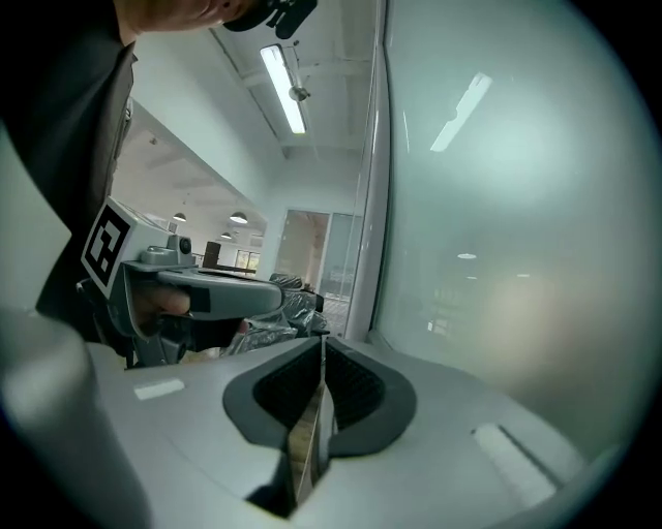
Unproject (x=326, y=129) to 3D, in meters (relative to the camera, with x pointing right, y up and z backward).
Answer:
(-0.048, 2.525, -2.465)

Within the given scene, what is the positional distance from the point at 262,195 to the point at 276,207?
1.295 ft

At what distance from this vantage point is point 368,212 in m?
0.275

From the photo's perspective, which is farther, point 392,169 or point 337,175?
point 337,175

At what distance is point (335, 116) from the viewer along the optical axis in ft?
7.039

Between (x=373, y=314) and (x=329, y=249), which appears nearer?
(x=373, y=314)

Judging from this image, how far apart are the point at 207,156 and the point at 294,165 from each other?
209.7 cm

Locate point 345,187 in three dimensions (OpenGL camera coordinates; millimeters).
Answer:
(364, 1586, -3142)

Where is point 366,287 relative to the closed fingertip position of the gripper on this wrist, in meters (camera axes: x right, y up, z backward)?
(0.069, 0.010, -0.146)

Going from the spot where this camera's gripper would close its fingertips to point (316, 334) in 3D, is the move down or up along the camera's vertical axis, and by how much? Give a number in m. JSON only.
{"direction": "down", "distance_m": 0.686}

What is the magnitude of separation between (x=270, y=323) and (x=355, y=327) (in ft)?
3.149

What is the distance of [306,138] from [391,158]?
3.392 meters

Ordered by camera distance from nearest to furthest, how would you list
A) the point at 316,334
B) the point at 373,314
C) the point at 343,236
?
the point at 373,314, the point at 316,334, the point at 343,236

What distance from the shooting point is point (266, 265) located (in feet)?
10.273

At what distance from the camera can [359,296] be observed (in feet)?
0.835

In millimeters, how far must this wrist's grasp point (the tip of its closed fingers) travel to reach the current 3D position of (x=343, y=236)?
3071

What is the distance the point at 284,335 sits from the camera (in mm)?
994

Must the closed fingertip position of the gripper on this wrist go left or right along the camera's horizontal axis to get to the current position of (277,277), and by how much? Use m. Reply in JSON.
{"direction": "left", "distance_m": 0.519}

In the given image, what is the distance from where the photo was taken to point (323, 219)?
10.967ft

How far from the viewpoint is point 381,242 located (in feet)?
0.849

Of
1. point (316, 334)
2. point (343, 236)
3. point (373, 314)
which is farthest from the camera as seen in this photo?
point (343, 236)

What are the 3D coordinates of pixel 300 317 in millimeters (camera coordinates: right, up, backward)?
(-287, -568, -1520)

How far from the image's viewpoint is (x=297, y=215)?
11.153ft

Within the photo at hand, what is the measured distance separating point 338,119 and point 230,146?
6.160 feet

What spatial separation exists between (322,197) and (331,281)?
176.1 cm

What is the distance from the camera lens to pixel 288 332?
1.012 metres
